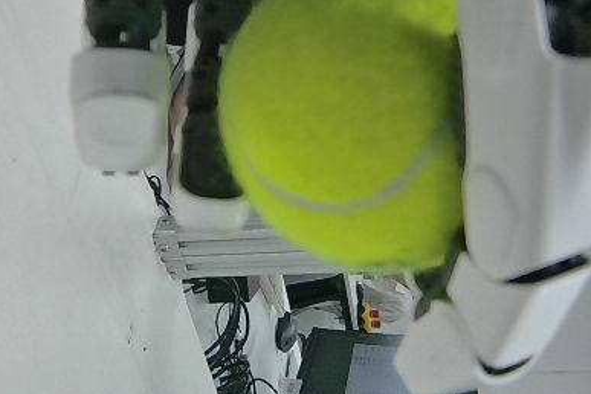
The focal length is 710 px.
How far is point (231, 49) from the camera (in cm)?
11.6
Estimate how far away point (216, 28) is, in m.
0.14
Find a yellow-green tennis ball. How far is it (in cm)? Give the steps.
Position in the image: (336, 75)
Opposite edges: (220, 114), (449, 107)
Apparent size = √((449 − 220)² + (114 − 107)²) = 229 px
Physical size ≈ 3.7 cm
Distance from the camera = focal length × physical size / apparent size = 710 × 3.7 / 229 = 11.5 cm
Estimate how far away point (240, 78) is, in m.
0.11
